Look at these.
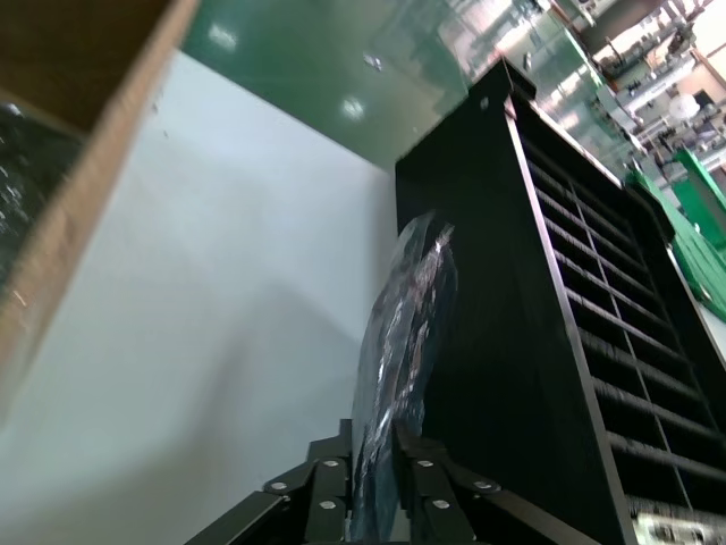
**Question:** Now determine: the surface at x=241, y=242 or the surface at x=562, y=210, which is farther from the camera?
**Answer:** The surface at x=562, y=210 is the farther one.

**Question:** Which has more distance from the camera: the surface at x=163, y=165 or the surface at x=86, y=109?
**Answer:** Farther: the surface at x=163, y=165

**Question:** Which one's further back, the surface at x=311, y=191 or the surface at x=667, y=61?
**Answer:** The surface at x=667, y=61, I'd say.

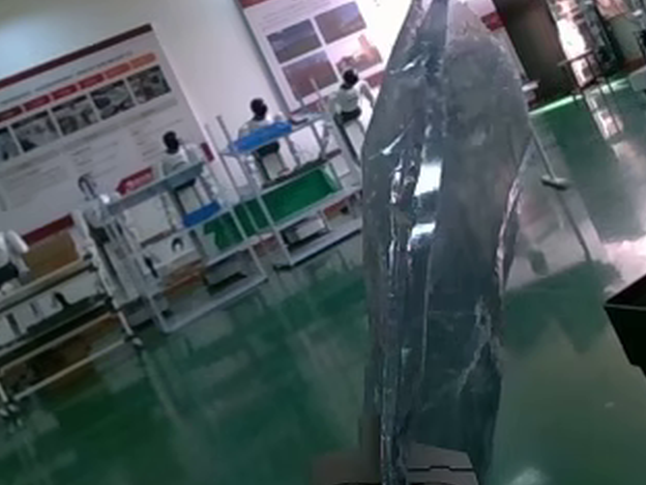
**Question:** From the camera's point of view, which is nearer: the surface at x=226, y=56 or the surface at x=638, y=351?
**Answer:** The surface at x=638, y=351 is closest.

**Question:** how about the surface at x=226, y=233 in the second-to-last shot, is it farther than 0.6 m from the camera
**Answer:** No.

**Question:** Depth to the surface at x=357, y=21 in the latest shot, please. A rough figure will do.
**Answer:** It's about 8.58 m away.

